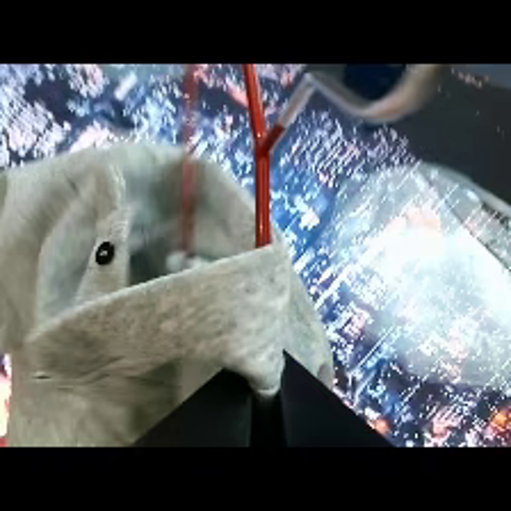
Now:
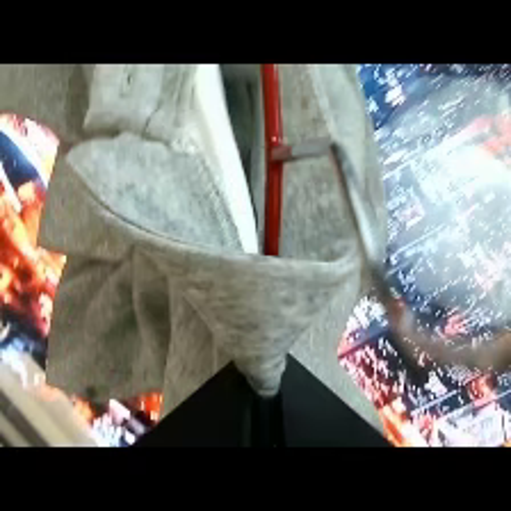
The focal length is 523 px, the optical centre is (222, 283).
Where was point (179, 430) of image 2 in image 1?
on the gripper
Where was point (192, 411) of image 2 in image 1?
on the gripper
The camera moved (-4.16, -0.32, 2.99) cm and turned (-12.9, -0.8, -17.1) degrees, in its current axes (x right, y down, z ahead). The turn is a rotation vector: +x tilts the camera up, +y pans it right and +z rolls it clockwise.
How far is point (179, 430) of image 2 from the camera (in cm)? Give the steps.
Match in image 1: it moves with the camera, so can't triangulate
Estimated depth ≈ 10.9 cm
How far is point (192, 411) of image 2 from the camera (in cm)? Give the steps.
Match in image 1: it moves with the camera, so can't triangulate
Estimated depth ≈ 11.7 cm
